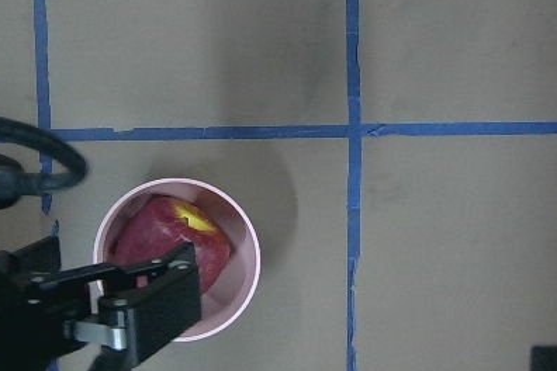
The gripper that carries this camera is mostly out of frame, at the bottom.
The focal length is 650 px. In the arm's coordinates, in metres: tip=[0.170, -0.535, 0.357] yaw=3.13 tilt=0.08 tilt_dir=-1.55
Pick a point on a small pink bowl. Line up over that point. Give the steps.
Small pink bowl: pixel (227, 297)
Going straight down, the gripper lands at: (299, 192)
Offset right in the image ≈ -0.059 m
Offset up in the image ≈ -0.083 m
Image right, in the arm's axes = (cos(yaw), sin(yaw)) = (cos(3.13), sin(3.13)) = (-1.000, 0.012)
Image up, in the arm's axes = (-sin(yaw), cos(yaw)) = (-0.012, -1.000)
Move = offset right × image right + offset up × image up = -0.059 × (-1.000, 0.012) + (-0.083) × (-0.012, -1.000) = (0.060, 0.082) m
Target = tip + move = (0.170, -0.535) + (0.060, 0.082) = (0.230, -0.453) m
Length of the move = √(0.060² + 0.082²) = 0.102 m
Lined up to begin with (within 0.02 m)? 0.102 ≥ 0.02, so no
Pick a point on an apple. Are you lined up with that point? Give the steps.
Apple: pixel (168, 222)
Going straight down, the gripper lands at: (299, 192)
Offset right in the image ≈ -0.099 m
Offset up in the image ≈ -0.017 m
Image right, in the arm's axes = (cos(yaw), sin(yaw)) = (cos(3.13), sin(3.13)) = (-1.000, 0.012)
Image up, in the arm's axes = (-sin(yaw), cos(yaw)) = (-0.012, -1.000)
Move = offset right × image right + offset up × image up = -0.099 × (-1.000, 0.012) + (-0.017) × (-0.012, -1.000) = (0.099, 0.016) m
Target = tip + move = (0.170, -0.535) + (0.099, 0.016) = (0.269, -0.519) m
Length of the move = √(0.099² + 0.016²) = 0.100 m
Lined up (within 0.02 m)? 0.100 ≥ 0.02, so no
